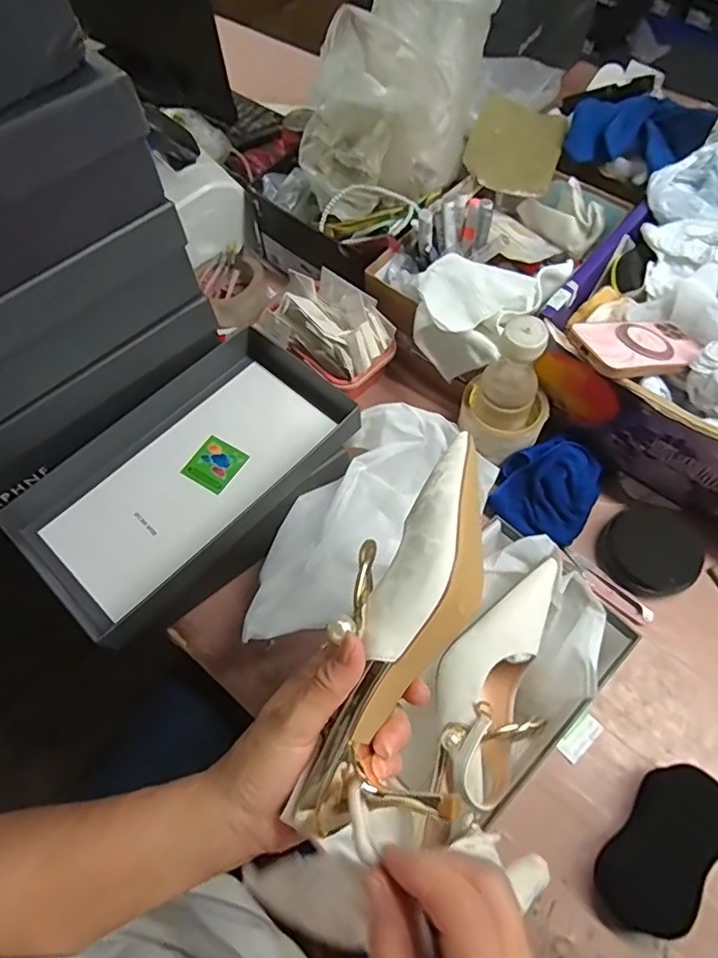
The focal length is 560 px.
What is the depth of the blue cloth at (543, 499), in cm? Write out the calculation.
Opposite edges: (565, 438), (525, 536)
Actual size across the view ≈ 11.4 cm
Size in pixels = √((565 − 525)² + (536 − 438)²) = 106 px
Depth = focal length × actual size / size in pixels = 560 × 11.4 / 106 = 60.2 cm
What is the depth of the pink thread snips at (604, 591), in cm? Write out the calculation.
Opposite edges: (565, 555), (651, 622)
Actual size across the view ≈ 11.2 cm
Size in pixels = √((651 − 565)² + (622 − 555)²) = 109 px
Depth = focal length × actual size / size in pixels = 560 × 11.2 / 109 = 57.5 cm
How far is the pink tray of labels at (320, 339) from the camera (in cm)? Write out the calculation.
Opposite edges: (282, 291), (386, 366)
Actual size across the view ≈ 15.4 cm
Size in pixels = √((386 − 282)² + (366 − 291)²) = 128 px
Depth = focal length × actual size / size in pixels = 560 × 15.4 / 128 = 67.4 cm
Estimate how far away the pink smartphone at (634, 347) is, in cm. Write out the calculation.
Opposite edges: (577, 347), (700, 347)
Actual size across the view ≈ 12.2 cm
Size in pixels = 700 − 577 = 123 px
Depth = focal length × actual size / size in pixels = 560 × 12.2 / 123 = 55.5 cm
